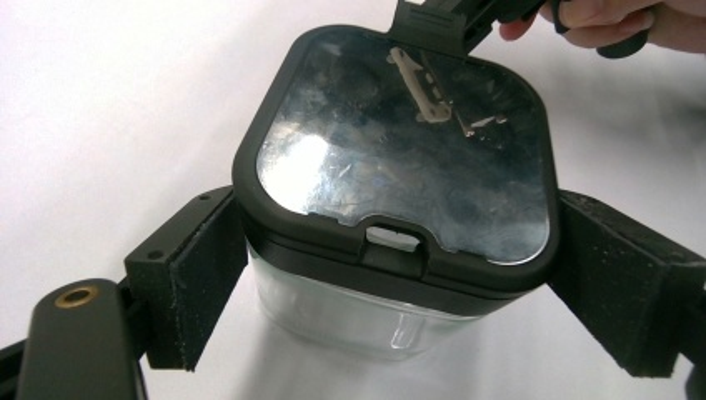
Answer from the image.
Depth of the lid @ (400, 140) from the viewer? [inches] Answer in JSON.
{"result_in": 3.6}
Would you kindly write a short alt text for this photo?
Glass container with a black-rimmed, shiny top between gripper jaws
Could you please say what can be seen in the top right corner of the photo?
A person's fingers
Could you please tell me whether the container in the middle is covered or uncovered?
Covered
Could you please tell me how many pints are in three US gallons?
There are 24 US pints in three US gallons.
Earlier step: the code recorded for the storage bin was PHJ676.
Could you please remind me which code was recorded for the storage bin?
PHJ676
